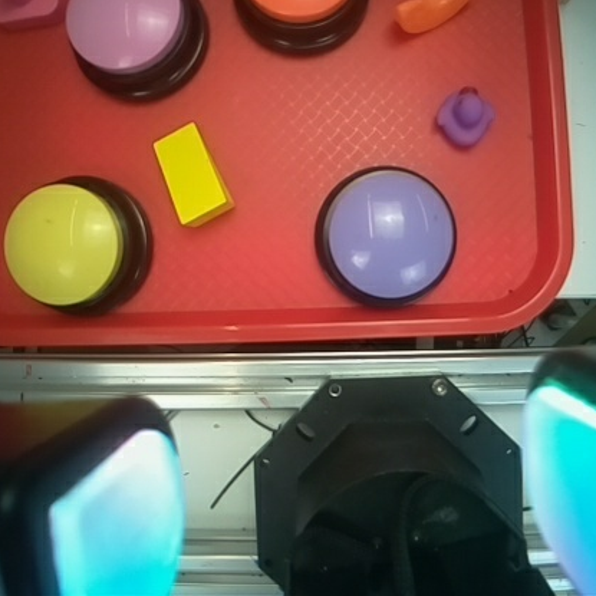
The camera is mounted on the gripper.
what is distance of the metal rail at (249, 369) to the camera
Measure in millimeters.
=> 288 mm
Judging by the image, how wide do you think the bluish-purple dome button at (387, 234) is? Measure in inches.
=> 3.0 in
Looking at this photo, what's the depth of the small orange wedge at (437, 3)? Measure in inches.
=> 11.2 in
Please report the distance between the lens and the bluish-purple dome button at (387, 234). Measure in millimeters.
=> 267 mm
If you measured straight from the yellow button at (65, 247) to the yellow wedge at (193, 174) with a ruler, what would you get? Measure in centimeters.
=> 8.2 cm
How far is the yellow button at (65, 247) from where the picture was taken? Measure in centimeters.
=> 25.7 cm
